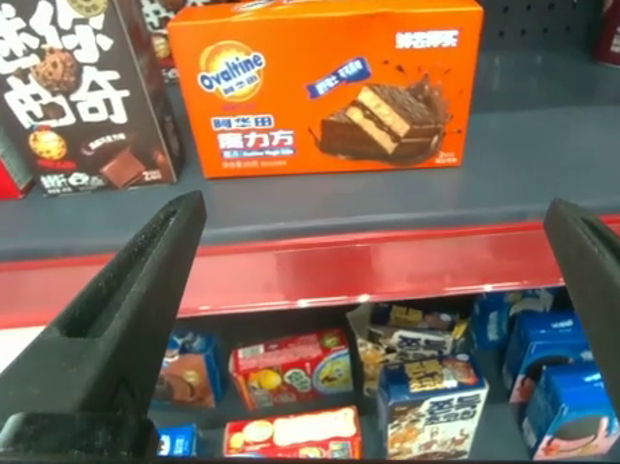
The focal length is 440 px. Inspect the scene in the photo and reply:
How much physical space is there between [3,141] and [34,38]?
0.079m

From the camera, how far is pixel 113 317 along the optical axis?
86 millimetres

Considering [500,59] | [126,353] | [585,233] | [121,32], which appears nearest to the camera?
[126,353]

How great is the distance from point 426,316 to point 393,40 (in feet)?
1.157

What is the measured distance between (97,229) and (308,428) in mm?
336

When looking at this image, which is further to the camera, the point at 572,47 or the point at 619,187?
the point at 572,47

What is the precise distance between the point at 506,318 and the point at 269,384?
34.0cm

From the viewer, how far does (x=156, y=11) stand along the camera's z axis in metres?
0.405

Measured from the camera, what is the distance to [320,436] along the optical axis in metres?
0.487

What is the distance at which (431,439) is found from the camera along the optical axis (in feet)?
1.605

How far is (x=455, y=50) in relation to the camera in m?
0.246

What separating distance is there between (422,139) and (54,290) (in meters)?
0.239

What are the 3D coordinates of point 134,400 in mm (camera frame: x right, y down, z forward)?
(-33, 32, 86)

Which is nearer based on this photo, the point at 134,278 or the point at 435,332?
the point at 134,278

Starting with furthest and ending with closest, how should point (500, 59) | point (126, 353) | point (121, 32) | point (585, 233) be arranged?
point (500, 59) > point (121, 32) > point (585, 233) > point (126, 353)

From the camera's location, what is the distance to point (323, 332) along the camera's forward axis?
581mm

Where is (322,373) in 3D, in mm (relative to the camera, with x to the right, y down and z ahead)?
(18, 186, 576)

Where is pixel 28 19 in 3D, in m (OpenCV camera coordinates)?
(-0.147, -0.112, 0.242)

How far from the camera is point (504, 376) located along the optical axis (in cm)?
59.8

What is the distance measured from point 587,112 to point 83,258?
15.16 inches

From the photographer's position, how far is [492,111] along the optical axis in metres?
0.357

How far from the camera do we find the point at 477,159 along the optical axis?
302mm

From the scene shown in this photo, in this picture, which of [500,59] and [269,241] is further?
[500,59]
